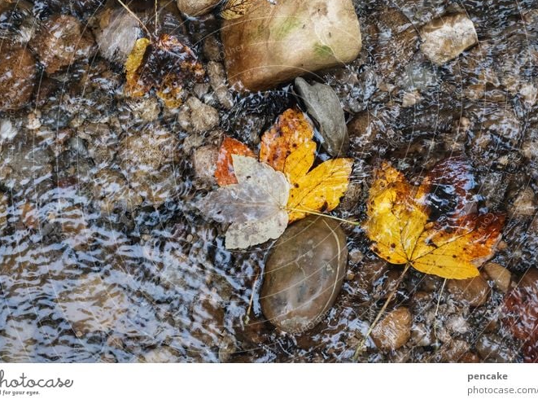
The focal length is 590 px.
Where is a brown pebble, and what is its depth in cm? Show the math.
Location: (6, 76)
Opposite edges: (1, 109), (10, 47)
Size in the image = sqrt((10 - 1)^2 + (109 - 47)^2) = 63 px
Actual size: about 7.5 cm
Depth = focal length * actual size / size in the image = 590 * 7.5 / 63 = 70.2 cm
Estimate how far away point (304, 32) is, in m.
0.678
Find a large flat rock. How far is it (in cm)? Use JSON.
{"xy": [290, 27], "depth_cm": 67.9}
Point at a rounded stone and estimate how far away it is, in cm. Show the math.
Location: (303, 274)
Opposite edges: (281, 330), (326, 218)
Size in the image = sqrt((326 - 281)^2 + (330 - 218)^2) = 121 px
Actual size: about 13.8 cm
Depth = focal length * actual size / size in the image = 590 * 13.8 / 121 = 67.3 cm
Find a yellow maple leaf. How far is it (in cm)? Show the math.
Location: (423, 234)
Opposite edges: (368, 202), (485, 257)
Size in the image = sqrt((485 - 368)^2 + (257 - 202)^2) = 129 px
Actual size: about 15.3 cm
Depth = focal length * actual size / size in the image = 590 * 15.3 / 129 = 70.0 cm
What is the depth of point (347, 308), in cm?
69.7
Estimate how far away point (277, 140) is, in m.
0.699
